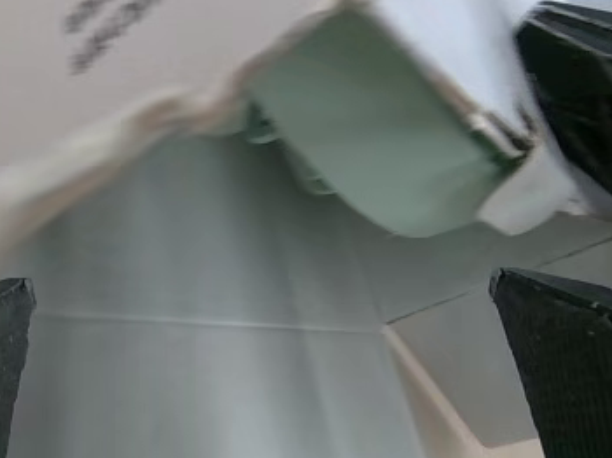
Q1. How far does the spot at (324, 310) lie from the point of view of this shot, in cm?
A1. 18.4 centimeters

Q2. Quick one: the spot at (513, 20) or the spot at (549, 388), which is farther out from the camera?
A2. the spot at (513, 20)

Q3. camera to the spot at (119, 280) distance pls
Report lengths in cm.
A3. 12.6 centimeters

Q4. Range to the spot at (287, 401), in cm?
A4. 15.5 centimeters

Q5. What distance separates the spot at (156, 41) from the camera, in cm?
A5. 6.5 centimeters

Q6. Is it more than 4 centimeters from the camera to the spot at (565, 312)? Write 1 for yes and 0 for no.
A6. 1

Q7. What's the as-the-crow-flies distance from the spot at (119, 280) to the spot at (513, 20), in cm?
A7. 9.1 centimeters

